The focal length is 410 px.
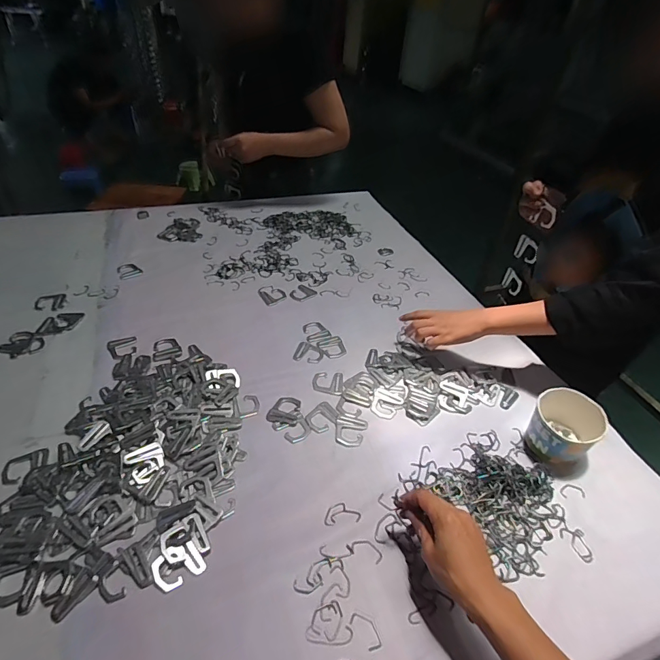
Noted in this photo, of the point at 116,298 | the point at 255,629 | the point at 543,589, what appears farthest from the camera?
the point at 116,298

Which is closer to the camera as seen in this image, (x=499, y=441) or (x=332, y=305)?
(x=499, y=441)

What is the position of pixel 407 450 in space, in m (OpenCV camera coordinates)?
(0.115, 0.179, 0.614)

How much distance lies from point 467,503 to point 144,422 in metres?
0.46

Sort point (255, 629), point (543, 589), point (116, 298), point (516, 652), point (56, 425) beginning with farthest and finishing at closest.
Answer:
point (116, 298), point (56, 425), point (543, 589), point (255, 629), point (516, 652)

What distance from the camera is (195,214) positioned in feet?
3.84

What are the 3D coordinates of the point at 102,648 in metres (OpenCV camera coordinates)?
(-0.225, 0.315, 0.411)

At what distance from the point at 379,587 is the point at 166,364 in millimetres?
476

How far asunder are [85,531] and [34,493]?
9.3 cm

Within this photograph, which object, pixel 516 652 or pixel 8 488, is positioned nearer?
pixel 516 652

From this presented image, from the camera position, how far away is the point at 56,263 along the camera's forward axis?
938 mm

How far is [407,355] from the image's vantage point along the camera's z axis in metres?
0.78

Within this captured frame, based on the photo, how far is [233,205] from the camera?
1251 millimetres

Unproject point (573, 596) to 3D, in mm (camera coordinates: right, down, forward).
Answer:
(287, 313, 487)

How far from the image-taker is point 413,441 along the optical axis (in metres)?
0.63

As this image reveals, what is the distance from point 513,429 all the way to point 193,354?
553 mm

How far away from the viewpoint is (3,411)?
619 mm

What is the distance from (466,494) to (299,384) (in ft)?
1.00

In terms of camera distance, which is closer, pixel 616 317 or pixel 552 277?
pixel 616 317

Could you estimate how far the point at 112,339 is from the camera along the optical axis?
754 millimetres

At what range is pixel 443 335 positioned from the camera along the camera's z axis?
705 mm

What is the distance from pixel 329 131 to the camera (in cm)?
114.8

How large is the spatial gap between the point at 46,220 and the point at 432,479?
44.70 inches
